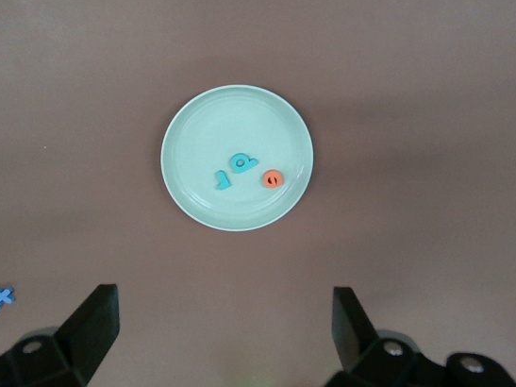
The image puts the green plate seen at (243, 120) at a depth of 0.479 meters.
Aiming the tool tip at the green plate without moving forward requires 0.002 meters to the right and 0.077 meters up.
